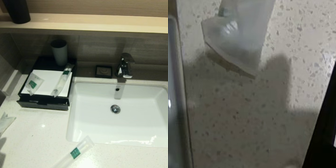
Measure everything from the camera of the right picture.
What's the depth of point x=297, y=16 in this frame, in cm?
about 34.2 cm
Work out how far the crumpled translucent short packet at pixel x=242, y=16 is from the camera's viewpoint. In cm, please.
about 32.0 cm
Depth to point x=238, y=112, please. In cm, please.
about 35.0 cm
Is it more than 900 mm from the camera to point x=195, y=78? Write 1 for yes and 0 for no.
0
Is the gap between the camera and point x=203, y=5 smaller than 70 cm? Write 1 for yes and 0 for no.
1
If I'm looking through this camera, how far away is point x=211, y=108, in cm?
about 35.3 cm
